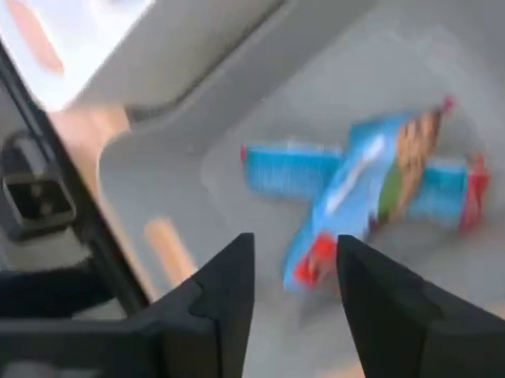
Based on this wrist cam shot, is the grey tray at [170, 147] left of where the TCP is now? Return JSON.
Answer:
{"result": true}
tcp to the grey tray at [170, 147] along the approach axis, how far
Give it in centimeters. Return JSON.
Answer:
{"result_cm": 9.8}
